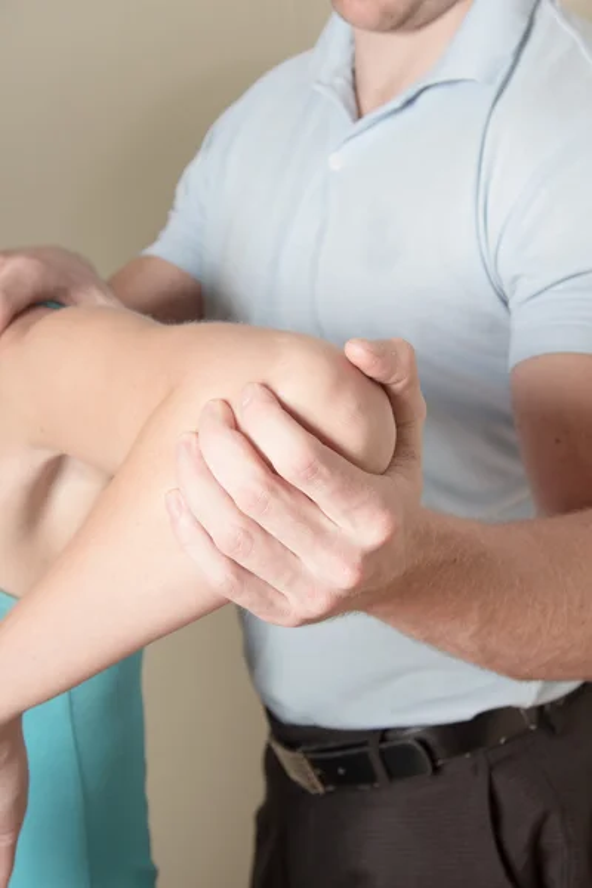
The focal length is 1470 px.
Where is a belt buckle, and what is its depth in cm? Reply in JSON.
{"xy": [298, 768], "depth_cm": 129.2}
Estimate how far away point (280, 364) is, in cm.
82.6
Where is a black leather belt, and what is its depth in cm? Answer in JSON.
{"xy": [409, 748], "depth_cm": 122.9}
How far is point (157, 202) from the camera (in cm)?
152.5
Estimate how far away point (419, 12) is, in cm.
116.5
